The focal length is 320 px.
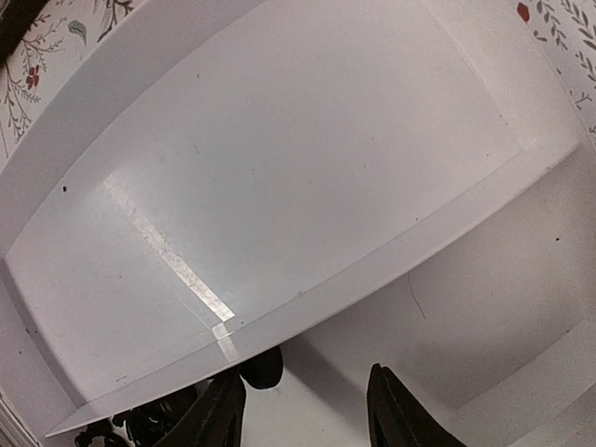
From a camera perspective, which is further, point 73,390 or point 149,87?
point 73,390

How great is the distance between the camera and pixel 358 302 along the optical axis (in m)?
0.10

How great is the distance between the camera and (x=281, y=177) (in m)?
0.10

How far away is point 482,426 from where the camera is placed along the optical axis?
9.2 centimetres

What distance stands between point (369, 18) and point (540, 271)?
0.370ft

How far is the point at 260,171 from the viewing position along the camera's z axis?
0.10m

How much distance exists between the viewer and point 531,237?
95 millimetres

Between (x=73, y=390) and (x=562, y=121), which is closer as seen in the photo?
(x=562, y=121)

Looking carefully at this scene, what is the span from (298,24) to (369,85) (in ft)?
0.11

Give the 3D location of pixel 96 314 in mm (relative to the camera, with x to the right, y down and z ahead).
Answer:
(-94, 43, 122)

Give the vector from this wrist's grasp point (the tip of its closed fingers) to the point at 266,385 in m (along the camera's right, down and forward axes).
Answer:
(-0.013, 0.006, 0.009)

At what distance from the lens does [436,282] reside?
0.10 m

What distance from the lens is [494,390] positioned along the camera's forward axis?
0.10 meters

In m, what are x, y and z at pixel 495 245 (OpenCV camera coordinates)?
(0.069, 0.008, 0.097)

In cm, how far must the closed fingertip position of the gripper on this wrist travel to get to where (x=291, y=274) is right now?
3.7

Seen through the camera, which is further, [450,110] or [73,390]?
[73,390]

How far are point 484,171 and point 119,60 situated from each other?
151mm

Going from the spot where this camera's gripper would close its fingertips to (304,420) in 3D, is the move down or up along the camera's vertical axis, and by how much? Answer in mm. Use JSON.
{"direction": "down", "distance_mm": 30}

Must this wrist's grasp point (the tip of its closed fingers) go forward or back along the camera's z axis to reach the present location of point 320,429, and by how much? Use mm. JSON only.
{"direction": "forward", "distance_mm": 20}

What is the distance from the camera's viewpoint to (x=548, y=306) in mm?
96

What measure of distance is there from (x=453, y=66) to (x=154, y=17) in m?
0.12

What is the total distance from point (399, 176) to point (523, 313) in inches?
2.91

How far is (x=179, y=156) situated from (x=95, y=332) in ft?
0.31

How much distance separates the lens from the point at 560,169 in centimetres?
9.1

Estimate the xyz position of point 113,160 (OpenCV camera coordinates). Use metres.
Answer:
(-0.076, -0.025, 0.113)
